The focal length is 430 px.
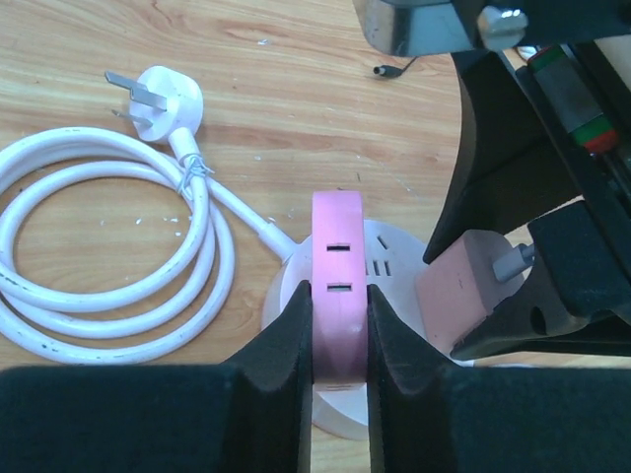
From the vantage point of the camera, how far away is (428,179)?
0.966 ft

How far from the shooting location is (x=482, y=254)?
0.559 ft

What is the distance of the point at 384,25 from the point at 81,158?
0.613ft

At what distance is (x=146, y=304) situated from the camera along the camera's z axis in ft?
0.609

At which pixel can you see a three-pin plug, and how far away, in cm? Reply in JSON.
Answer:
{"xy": [164, 99], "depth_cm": 20.7}

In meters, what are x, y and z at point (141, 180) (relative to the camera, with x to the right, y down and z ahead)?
(-0.084, -0.027, 0.213)

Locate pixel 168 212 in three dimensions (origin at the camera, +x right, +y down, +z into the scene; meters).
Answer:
(-0.070, -0.012, 0.210)

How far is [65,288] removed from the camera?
17.8 centimetres

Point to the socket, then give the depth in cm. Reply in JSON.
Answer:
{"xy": [394, 256], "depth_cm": 20.8}

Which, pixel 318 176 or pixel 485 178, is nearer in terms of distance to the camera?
pixel 485 178

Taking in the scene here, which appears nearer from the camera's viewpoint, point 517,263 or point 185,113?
point 517,263

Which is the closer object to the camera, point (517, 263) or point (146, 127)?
point (517, 263)

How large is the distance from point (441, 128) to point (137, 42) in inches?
8.58

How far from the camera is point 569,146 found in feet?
0.278

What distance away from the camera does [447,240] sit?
7.26 inches

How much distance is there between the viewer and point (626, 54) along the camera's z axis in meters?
0.068

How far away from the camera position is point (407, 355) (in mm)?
85

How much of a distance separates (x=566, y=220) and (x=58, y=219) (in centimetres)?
19.4

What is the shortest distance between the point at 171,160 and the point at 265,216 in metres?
0.054
